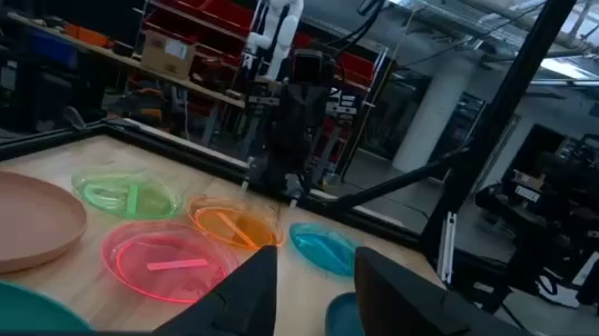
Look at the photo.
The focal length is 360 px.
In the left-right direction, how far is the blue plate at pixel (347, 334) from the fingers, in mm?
58 mm right
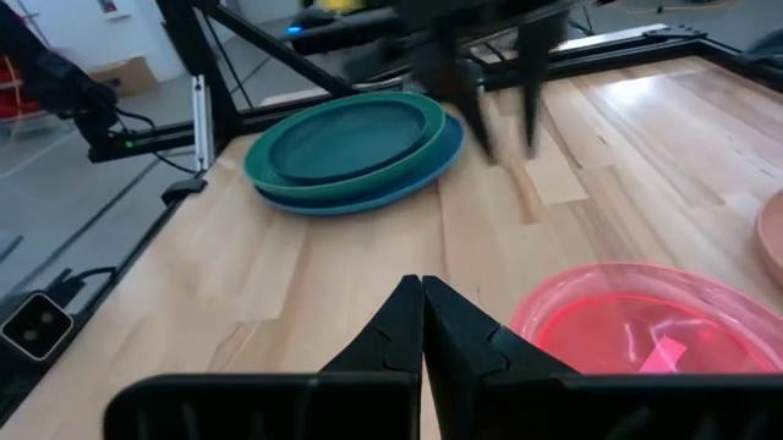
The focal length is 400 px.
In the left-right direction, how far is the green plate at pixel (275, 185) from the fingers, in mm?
132 mm left
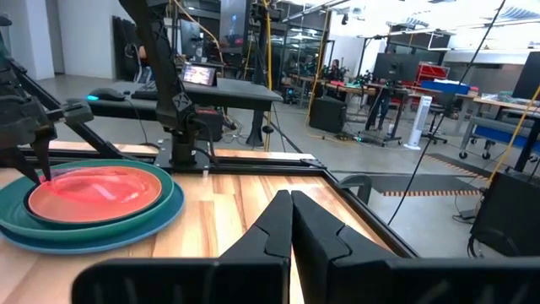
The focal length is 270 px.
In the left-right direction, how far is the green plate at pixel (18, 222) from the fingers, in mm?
340 mm left
